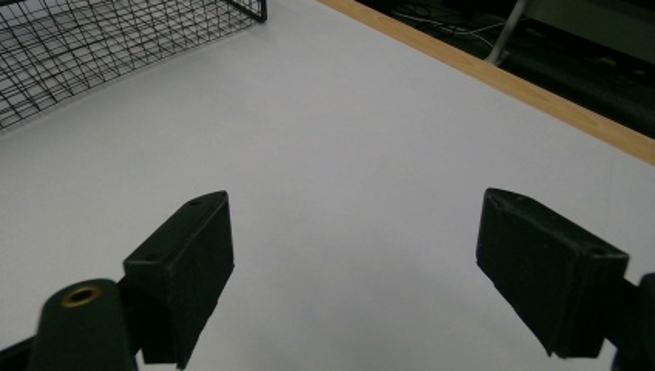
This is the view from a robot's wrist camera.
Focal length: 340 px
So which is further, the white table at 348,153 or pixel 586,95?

pixel 586,95

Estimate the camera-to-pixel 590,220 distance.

252 mm

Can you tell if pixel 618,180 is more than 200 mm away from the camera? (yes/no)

yes

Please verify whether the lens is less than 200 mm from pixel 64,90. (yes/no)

no

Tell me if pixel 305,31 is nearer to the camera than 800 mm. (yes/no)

yes

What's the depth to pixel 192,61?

320 mm

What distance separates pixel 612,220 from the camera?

254 mm

